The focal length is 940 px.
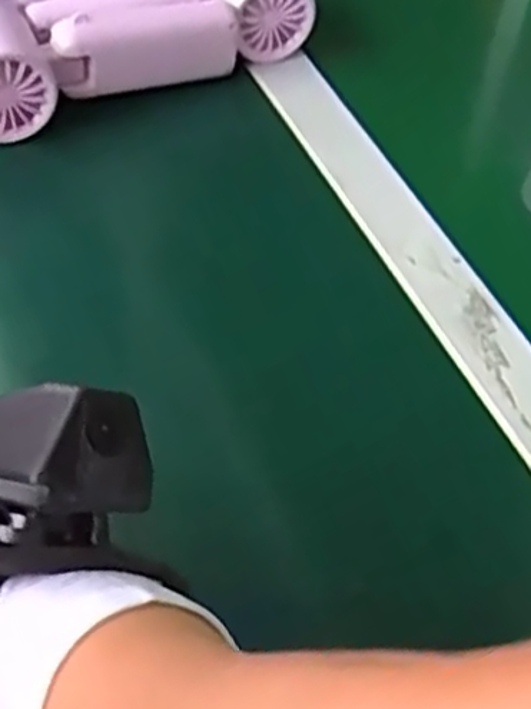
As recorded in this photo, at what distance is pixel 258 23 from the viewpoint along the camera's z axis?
58.3 centimetres

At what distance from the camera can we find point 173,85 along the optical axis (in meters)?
0.585

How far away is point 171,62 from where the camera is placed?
56.9 centimetres

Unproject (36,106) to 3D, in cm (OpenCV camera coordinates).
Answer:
(-12.4, -13.1, 53.1)

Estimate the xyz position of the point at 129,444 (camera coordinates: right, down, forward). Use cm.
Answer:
(-3.1, 2.1, 21.2)

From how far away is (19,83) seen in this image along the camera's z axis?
51.8 centimetres

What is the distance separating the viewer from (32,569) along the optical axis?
214 millimetres

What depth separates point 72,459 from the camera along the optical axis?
201 mm

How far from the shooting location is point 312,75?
0.611 metres

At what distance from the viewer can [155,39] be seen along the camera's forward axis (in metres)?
0.551

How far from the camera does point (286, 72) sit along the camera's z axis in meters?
0.605
